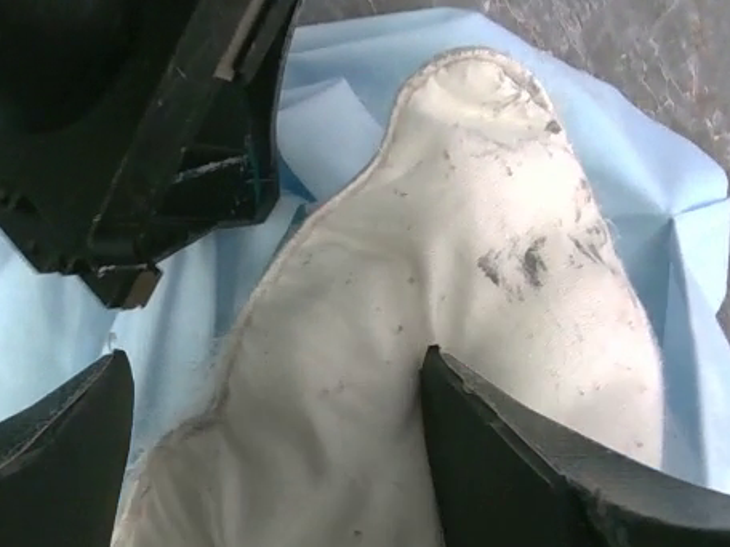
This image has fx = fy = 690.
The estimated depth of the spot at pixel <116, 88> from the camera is 4.3 inches.
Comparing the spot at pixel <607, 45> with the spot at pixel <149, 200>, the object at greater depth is the spot at pixel <607, 45>.
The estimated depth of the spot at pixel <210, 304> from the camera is 8.7 inches.
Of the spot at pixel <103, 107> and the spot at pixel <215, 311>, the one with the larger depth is the spot at pixel <215, 311>.
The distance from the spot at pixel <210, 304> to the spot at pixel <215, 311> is 0.1 inches.
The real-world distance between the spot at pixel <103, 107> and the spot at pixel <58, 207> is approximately 0.8 inches.
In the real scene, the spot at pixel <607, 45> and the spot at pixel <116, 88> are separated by 9.9 inches, point to point.
